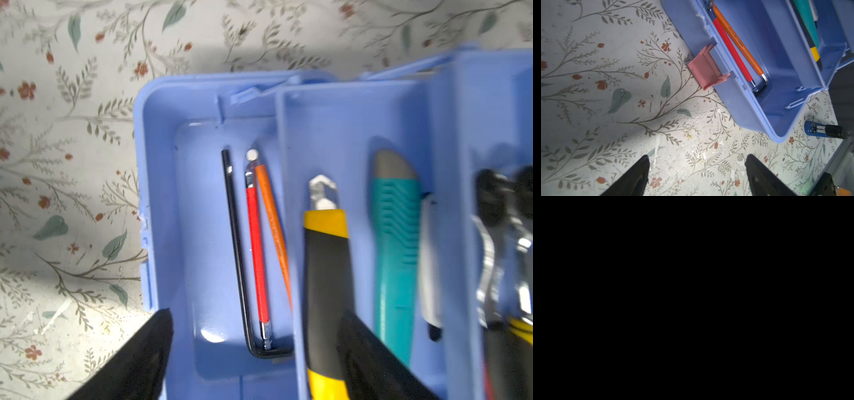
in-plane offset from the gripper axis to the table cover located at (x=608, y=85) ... left 11.0 cm / up 3.9 cm
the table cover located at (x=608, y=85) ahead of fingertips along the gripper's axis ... 7.1 cm
